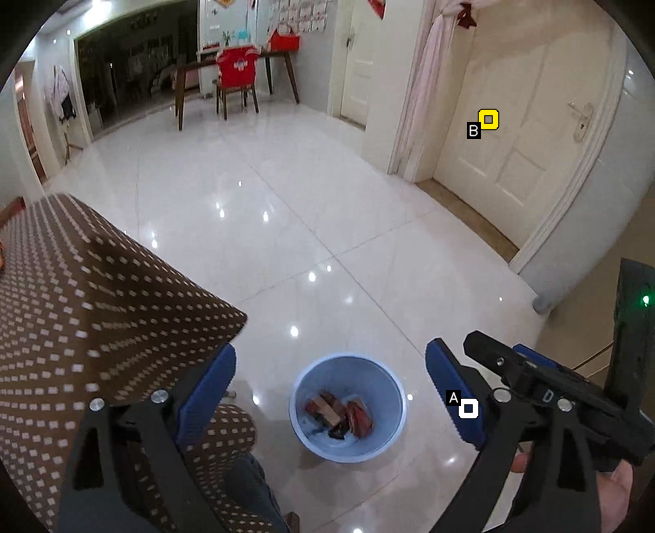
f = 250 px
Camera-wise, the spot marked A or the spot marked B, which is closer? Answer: the spot marked A
